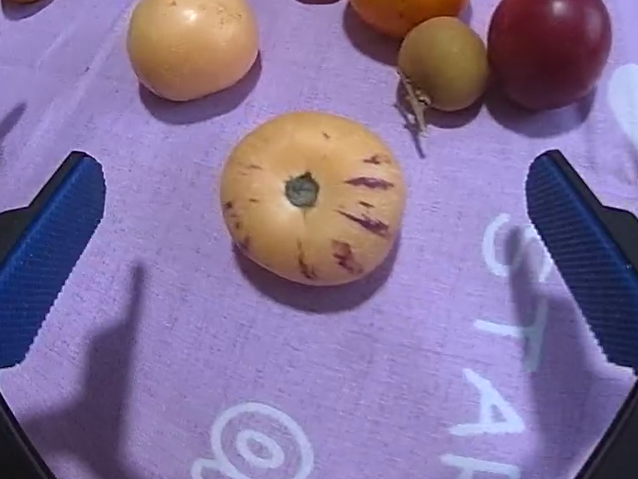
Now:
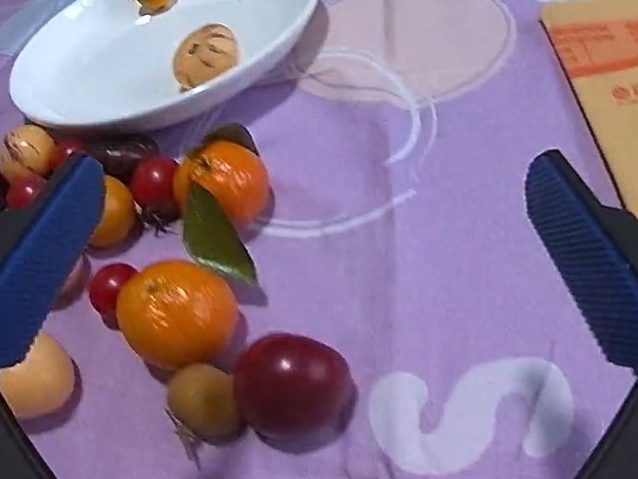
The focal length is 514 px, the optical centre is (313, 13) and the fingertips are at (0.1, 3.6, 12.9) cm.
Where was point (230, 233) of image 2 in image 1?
out of view
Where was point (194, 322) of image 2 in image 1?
out of view
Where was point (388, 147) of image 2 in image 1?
out of view
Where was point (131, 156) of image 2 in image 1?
out of view
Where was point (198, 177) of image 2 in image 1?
out of view
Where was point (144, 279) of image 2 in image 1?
out of view
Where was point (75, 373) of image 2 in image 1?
[257, 44]
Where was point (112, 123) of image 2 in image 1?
out of view
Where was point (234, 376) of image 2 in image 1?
[485, 32]
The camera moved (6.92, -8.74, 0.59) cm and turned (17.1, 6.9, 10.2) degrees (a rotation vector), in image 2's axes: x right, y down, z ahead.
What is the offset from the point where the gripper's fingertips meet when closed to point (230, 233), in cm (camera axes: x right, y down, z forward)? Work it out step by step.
Match in image 1: out of view, so can't triangulate
Estimated depth ≈ 19.4 cm
Right of the camera ≈ -3.4 cm
Down from the camera ≈ 9.0 cm
Offset = (right, down, depth) − fingertips = (-3.4, 9.0, 19.4) − (0.1, 3.6, 12.9) = (-3.5, 5.4, 6.5) cm
Would closing now pinch that exact spot? no
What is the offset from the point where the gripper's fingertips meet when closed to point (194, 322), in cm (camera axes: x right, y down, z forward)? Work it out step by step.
Match in image 1: out of view, so can't triangulate
Estimated depth ≈ 16.0 cm
Right of the camera ≈ -4.4 cm
Down from the camera ≈ 11.3 cm
Offset = (right, down, depth) − fingertips = (-4.4, 11.3, 16.0) − (0.1, 3.6, 12.9) = (-4.5, 7.7, 3.1) cm
Would closing now pinch that exact spot? no
